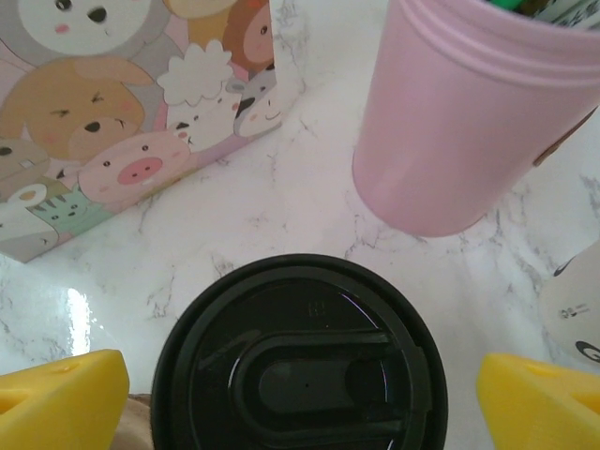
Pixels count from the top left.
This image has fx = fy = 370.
### With only the camera's flash lighting them and equally reflective surfaces, which should I tell someone will look brighter, the coffee or the pink cup?
The coffee

### Which vertical rule-of-thirds line is the printed paper bag at pixel x=112, y=112 nearer to: left or right?
Left

### If a detector's box slid from the pink cup onto the coffee by mistake, did it slide left or right?
Left

### Turn the image a quarter turn anticlockwise: which of the coffee or the pink cup is then nearer the right-hand edge?
The coffee

### Is the pink cup's center x pixel coordinate less than the coffee's?
No

### Ignoring the half of the frame that the part of the printed paper bag at pixel x=112, y=112 is missing from, which half remains to look at, right or left?
Left

